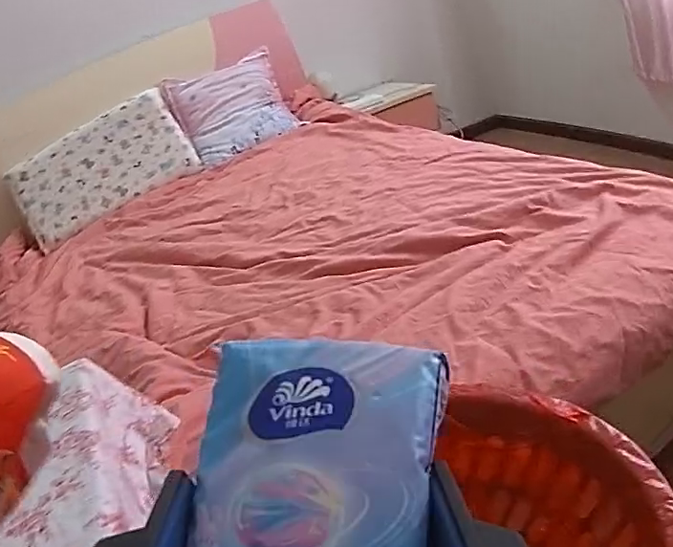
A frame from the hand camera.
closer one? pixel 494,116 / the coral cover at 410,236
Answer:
coral cover at 410,236
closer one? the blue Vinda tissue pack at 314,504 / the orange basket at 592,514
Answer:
blue Vinda tissue pack
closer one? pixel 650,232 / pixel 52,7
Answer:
pixel 650,232
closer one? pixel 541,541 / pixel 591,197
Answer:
pixel 541,541
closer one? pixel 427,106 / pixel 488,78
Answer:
pixel 427,106
